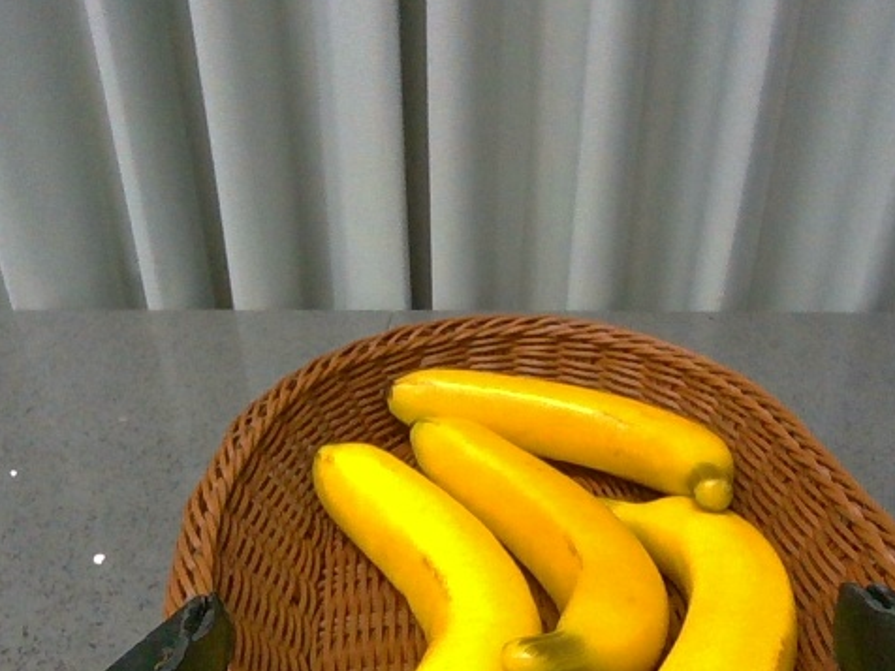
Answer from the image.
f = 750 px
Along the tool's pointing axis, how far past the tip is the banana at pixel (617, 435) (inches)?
9.5
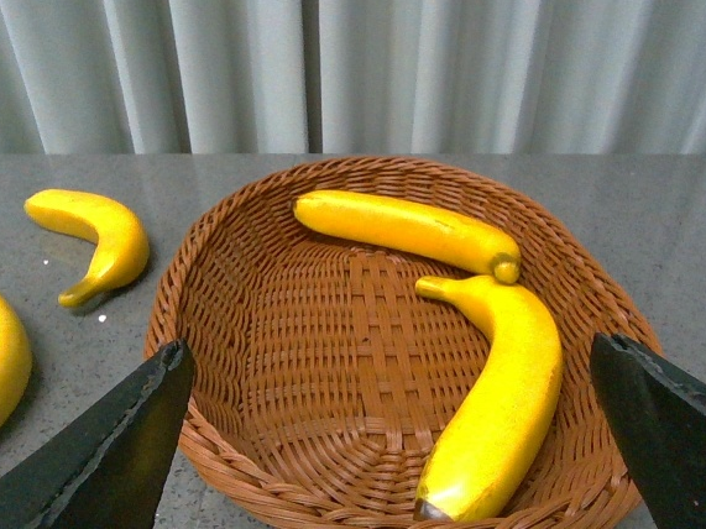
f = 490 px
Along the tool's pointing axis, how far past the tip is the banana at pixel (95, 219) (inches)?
11.3
